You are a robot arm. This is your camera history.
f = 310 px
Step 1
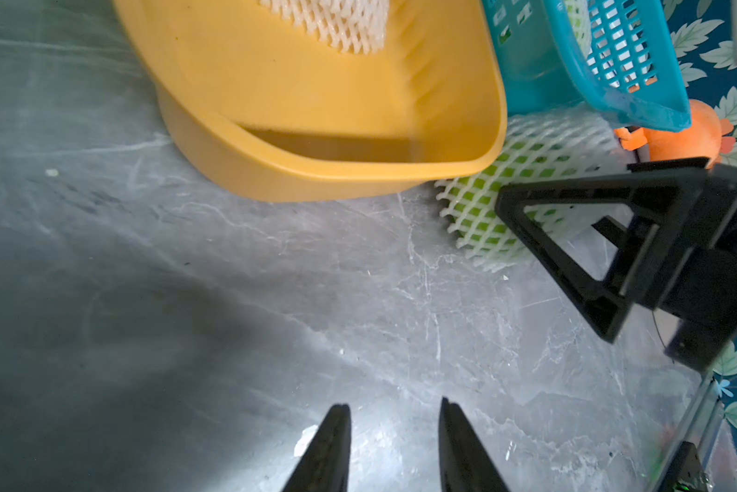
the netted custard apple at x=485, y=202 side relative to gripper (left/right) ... Right
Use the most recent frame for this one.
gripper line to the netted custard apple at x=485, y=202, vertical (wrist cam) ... 0.9in up
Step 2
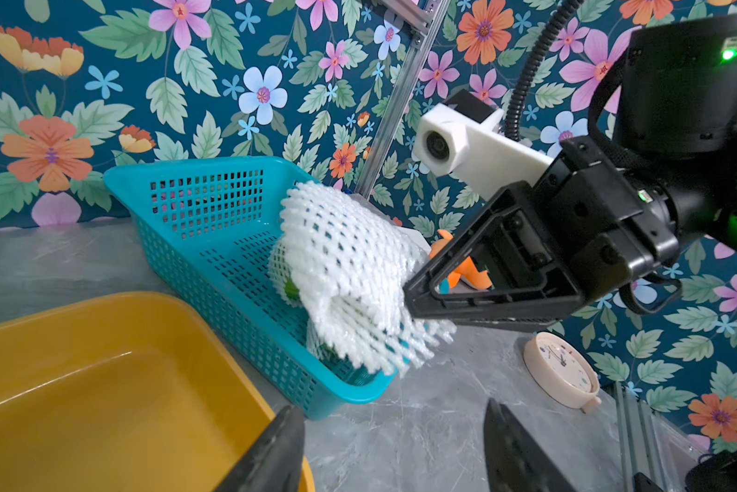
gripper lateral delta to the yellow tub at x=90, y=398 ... 10.0in left
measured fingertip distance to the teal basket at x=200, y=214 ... 17.0in
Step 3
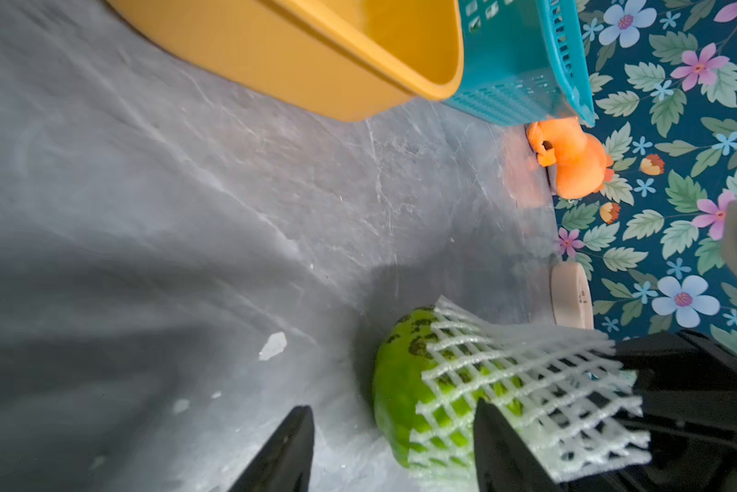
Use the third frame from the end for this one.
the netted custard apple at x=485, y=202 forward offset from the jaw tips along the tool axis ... 4.7in
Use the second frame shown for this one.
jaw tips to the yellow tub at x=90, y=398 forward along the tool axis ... 4.4in
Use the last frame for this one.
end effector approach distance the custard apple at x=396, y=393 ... 1.5in
